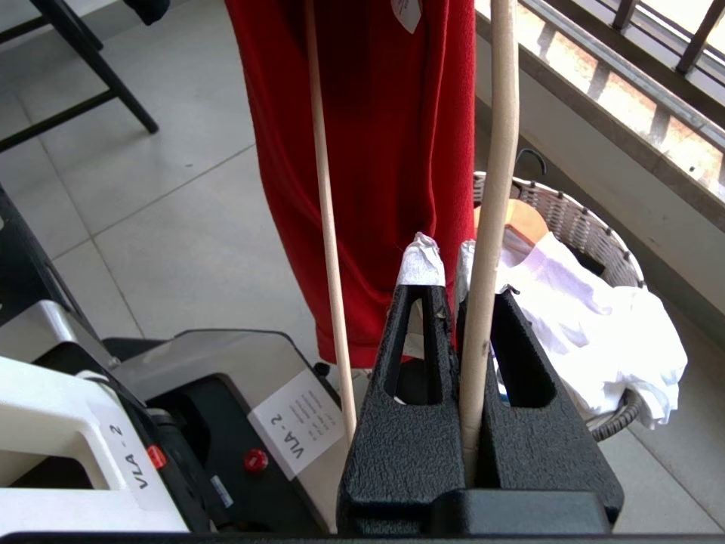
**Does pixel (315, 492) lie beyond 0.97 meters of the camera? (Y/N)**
N

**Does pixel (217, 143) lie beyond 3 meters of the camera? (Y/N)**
N

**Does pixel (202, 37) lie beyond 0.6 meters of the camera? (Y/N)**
Y

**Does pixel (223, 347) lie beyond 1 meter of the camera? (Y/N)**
N

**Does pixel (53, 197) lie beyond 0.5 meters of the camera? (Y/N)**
Y

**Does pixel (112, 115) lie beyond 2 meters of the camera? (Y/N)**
N

